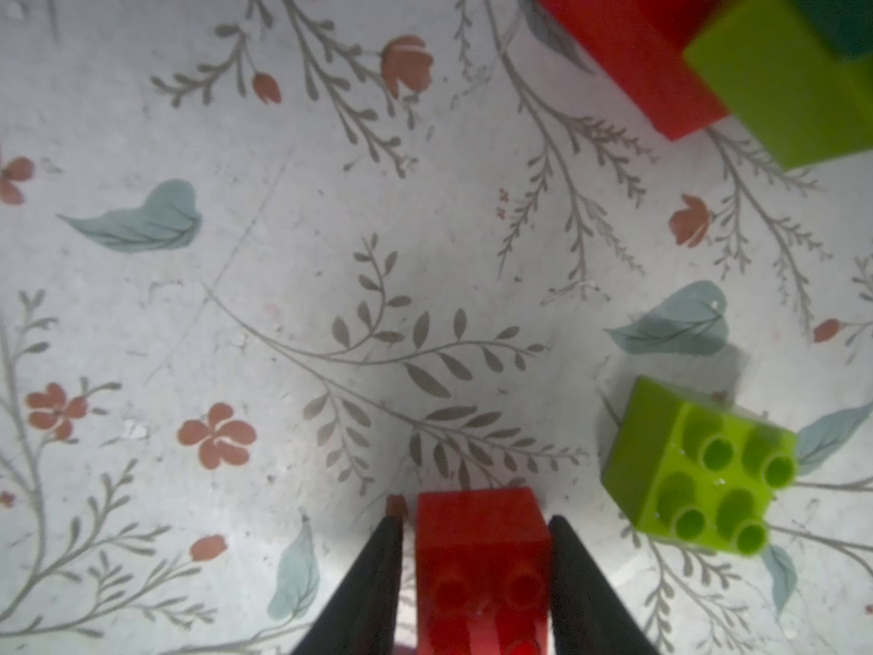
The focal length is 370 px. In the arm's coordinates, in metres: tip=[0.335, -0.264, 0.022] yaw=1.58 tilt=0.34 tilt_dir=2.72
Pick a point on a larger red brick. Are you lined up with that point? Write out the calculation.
Larger red brick: pixel (483, 537)
Going straight down, the gripper lands at: (469, 534)
Offset right in the picture: about 0.001 m
Offset up in the picture: about 0.007 m
Picture right, in the arm's axes = (cos(yaw), sin(yaw)) = (cos(1.58), sin(1.58)) = (-0.009, 1.000)
Picture up, in the arm's axes = (-sin(yaw), cos(yaw)) = (-1.000, -0.009)
Move = offset right * picture right + offset up * picture up = 0.001 * (-0.009, 1.000) + 0.007 * (-1.000, -0.009) = (-0.007, 0.001) m
New position = tip + move = (0.335, -0.264) + (-0.007, 0.001) = (0.328, -0.263) m
Length of the move = sqrt((-0.007)^2 + 0.001^2) = 0.007 m
Lined up (within 0.02 m)? 0.007 < 0.02, so yes
